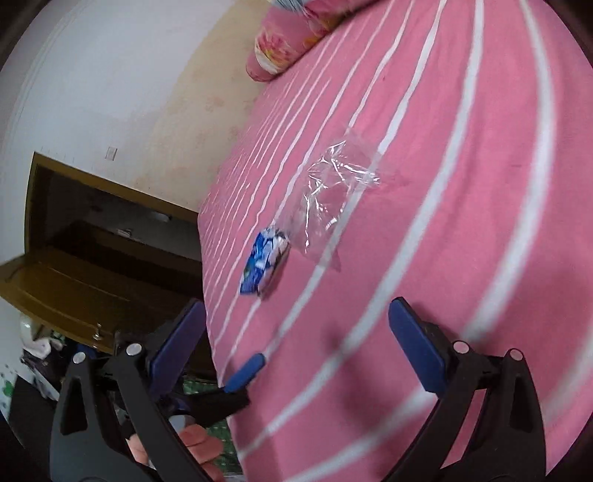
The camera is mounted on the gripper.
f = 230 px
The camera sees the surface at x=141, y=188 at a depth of 1.234 metres.
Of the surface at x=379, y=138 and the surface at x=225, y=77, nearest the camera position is the surface at x=379, y=138.
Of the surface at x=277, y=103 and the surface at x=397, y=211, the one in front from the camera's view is the surface at x=397, y=211.
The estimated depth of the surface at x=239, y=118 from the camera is 1.331 metres.
